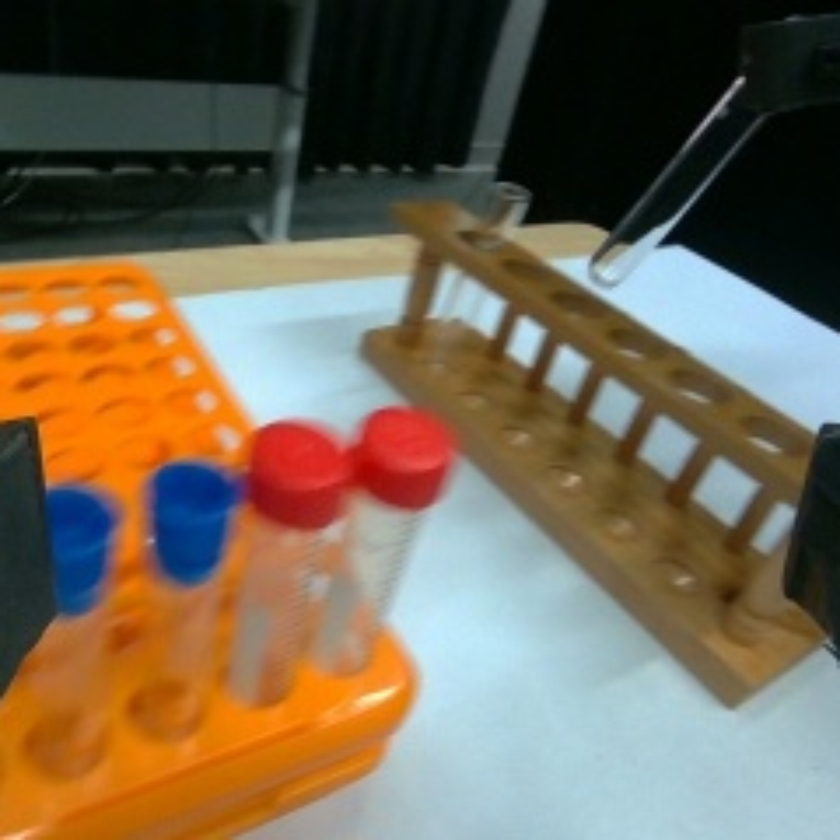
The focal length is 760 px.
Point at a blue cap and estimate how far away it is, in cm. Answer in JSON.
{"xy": [194, 491], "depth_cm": 13.4}
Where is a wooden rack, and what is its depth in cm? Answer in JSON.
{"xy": [659, 481], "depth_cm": 34.0}
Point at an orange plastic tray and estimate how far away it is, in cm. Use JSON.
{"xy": [61, 344], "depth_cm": 28.4}
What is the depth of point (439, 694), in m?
0.248
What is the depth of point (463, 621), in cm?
27.4
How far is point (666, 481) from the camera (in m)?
0.341
